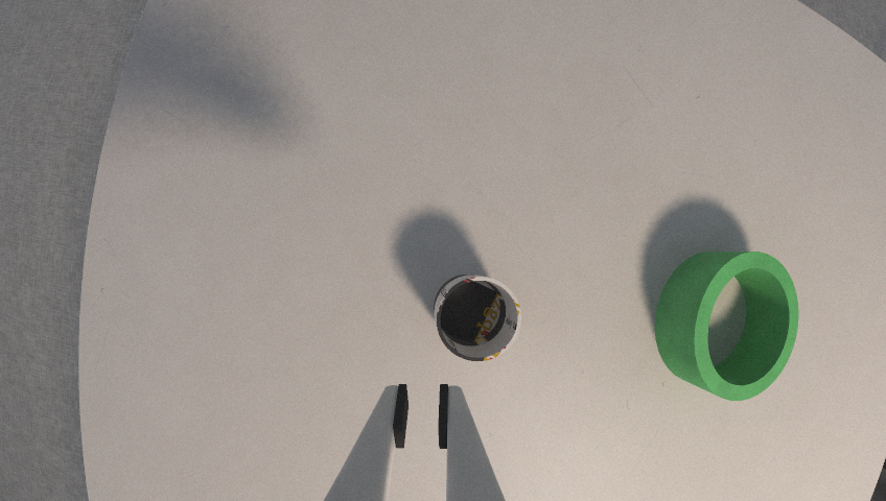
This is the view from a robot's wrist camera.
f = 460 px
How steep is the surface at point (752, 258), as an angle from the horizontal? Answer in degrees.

1°

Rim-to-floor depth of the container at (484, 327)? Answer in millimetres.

40 millimeters

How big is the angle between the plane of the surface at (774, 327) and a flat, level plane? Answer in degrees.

90°

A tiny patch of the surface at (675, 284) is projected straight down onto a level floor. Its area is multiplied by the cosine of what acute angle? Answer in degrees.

90°

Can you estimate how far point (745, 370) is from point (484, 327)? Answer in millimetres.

190 millimeters

